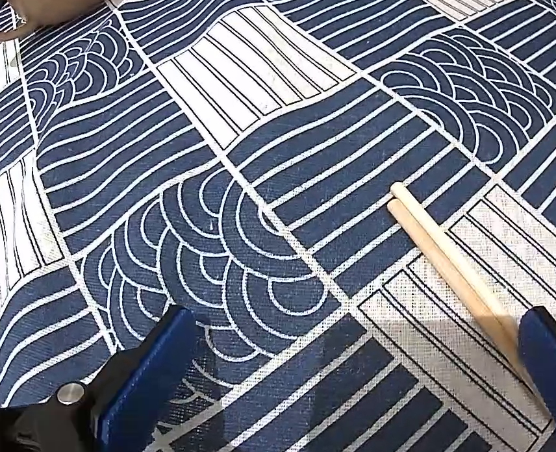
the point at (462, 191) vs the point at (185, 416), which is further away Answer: The point at (462, 191), it's more distant.
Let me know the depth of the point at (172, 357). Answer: Looks like 0.100m.
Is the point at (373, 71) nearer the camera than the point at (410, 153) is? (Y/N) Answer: N
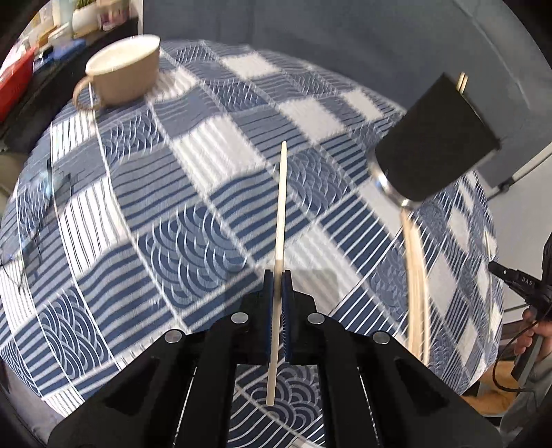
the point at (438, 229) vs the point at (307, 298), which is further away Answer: The point at (438, 229), it's more distant.
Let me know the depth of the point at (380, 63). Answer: Looks like 0.283m.
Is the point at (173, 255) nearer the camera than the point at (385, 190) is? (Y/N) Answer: Y
